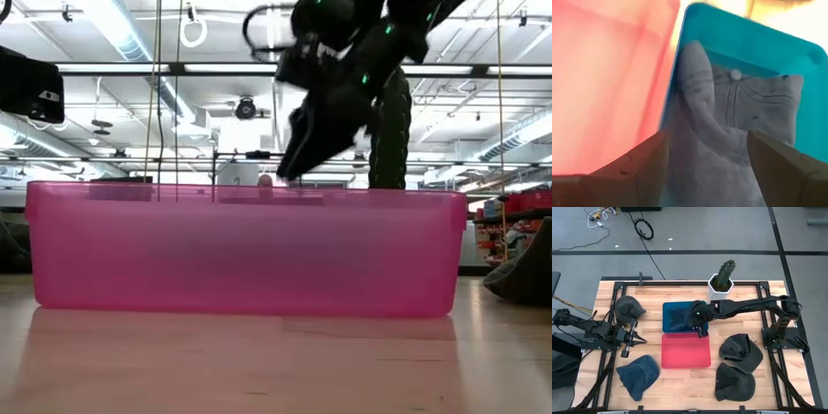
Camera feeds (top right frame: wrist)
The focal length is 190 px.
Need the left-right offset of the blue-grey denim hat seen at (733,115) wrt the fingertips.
Measured left/right from the fingertips, the blue-grey denim hat seen at (733,115) sits 40mm to the right.
